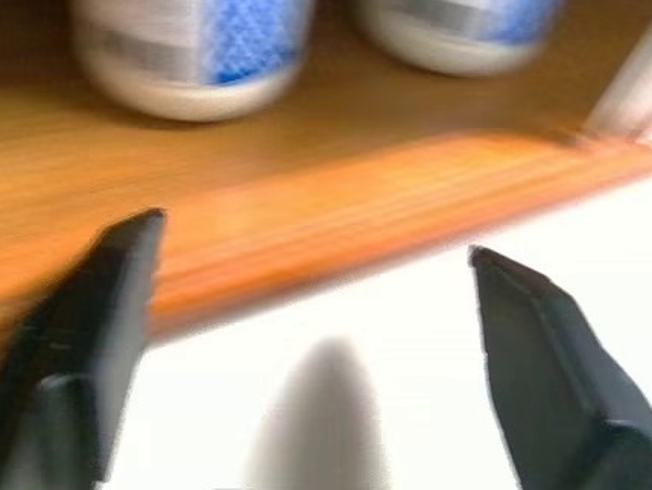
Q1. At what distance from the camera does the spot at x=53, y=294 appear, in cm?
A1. 7.8 cm

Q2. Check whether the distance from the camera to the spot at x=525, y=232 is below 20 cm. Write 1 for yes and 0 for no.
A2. 1

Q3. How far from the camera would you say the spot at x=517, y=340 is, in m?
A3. 0.094 m

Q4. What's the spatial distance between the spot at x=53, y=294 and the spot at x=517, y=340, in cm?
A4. 6.8 cm

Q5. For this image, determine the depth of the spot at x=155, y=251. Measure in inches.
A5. 4.0 in

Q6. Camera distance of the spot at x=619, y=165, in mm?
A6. 169 mm

